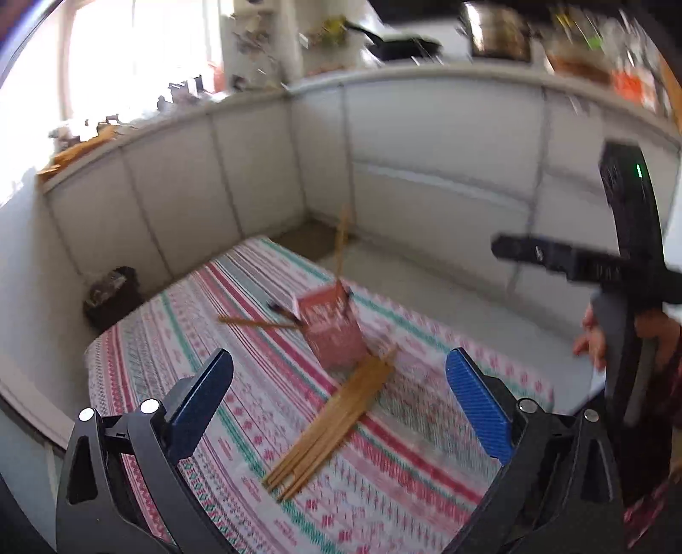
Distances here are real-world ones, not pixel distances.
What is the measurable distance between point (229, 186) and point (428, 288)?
96.3 cm

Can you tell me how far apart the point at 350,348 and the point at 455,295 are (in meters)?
0.70

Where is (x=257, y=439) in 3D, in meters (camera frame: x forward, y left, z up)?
(0.293, 0.112, -0.215)

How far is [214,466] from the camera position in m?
0.26

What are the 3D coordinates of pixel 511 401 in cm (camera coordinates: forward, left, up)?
(6.4, -5.4, -3.9)

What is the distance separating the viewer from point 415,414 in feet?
0.99

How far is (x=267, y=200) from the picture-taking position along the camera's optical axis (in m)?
1.25

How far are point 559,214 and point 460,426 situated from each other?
607 mm

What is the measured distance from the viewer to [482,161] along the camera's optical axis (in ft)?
2.03

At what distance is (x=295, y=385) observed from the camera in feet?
1.19

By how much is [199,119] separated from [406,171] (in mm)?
867

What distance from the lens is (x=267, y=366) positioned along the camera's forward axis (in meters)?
0.39

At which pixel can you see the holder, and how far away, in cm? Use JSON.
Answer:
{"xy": [333, 332], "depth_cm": 32.0}

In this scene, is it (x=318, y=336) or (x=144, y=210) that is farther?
(x=144, y=210)

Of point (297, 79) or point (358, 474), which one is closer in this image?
point (358, 474)

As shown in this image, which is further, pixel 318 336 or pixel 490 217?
pixel 490 217

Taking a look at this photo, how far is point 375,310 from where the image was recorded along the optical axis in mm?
462

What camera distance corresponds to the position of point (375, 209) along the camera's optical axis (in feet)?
3.46
